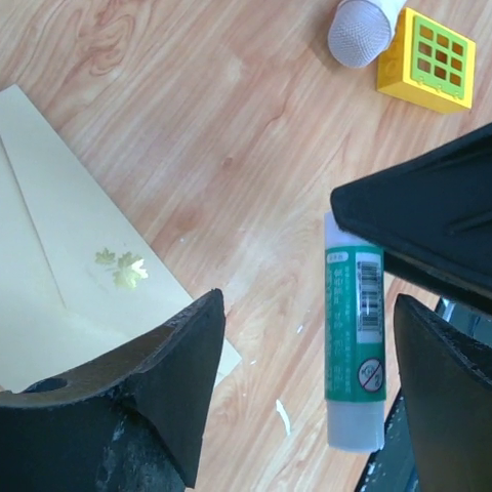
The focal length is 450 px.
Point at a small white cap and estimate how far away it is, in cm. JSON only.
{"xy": [357, 435], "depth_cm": 13.0}
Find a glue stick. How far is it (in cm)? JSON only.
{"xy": [354, 256], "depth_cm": 13.8}
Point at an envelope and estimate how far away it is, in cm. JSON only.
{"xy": [12, 258], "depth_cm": 24.1}
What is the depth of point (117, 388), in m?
0.070
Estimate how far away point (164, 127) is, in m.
0.288
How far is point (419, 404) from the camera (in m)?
0.110
